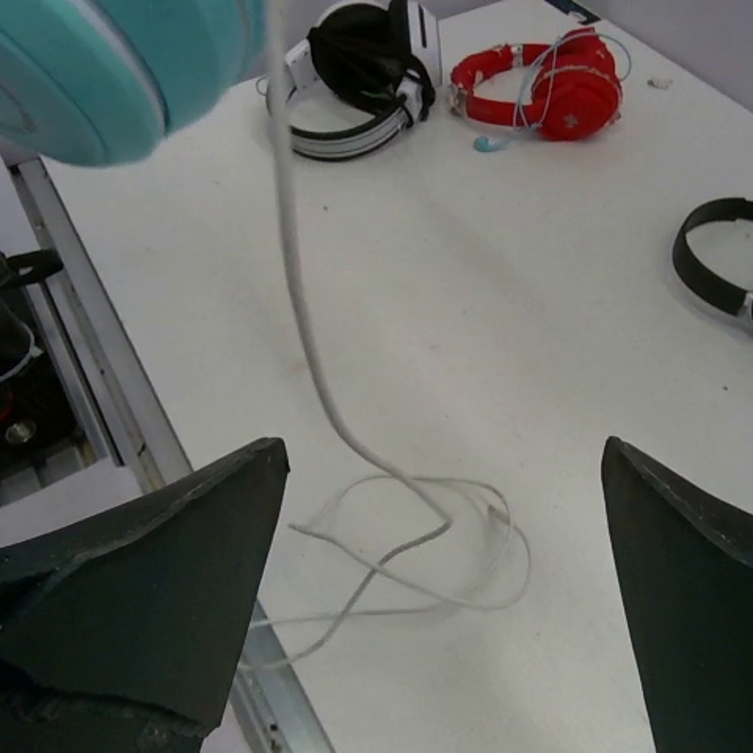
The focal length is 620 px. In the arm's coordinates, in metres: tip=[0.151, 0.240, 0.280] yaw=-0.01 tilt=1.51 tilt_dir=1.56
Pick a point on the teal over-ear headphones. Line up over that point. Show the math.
Teal over-ear headphones: at (85, 82)
Where the gripper would land: (444, 675)
Gap right in the image ~ -0.068 m
Gap up in the image ~ 0.039 m
Image right, in the arm's axes = (cos(yaw), sin(yaw)) = (cos(-0.01), sin(-0.01)) = (1.000, -0.010)
Image up, in the arm's axes = (-sin(yaw), cos(yaw)) = (0.010, 1.000)
Move = gap right * image right + gap up * image up = -0.068 * (1.000, -0.010) + 0.039 * (0.010, 1.000) = (-0.068, 0.040) m
Target = tip + move = (0.151, 0.240) + (-0.068, 0.040) = (0.083, 0.280) m
Length of the move = sqrt((-0.068)**2 + 0.040**2) = 0.079 m
Already lined up (within 0.02 m)? 0.079 >= 0.02, so no
